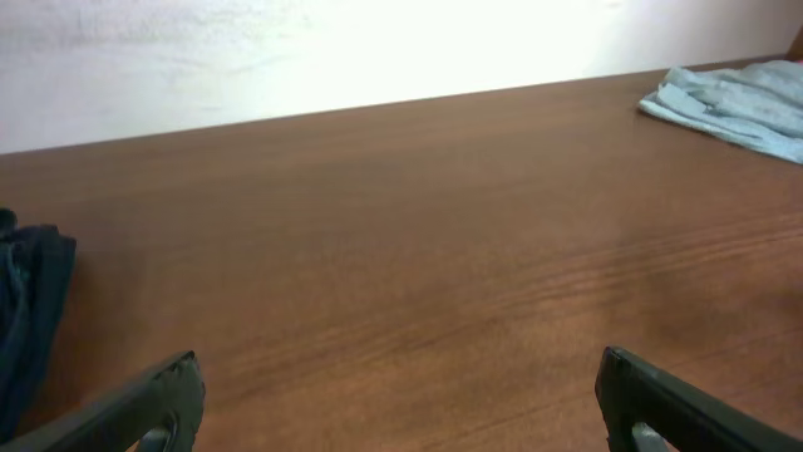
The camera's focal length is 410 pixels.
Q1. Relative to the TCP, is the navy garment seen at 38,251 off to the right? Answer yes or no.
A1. no

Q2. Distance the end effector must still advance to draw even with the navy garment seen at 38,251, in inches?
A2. approximately 6.6 in

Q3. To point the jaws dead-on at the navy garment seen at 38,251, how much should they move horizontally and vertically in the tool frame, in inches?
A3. left 9.8 in, then down 2.5 in

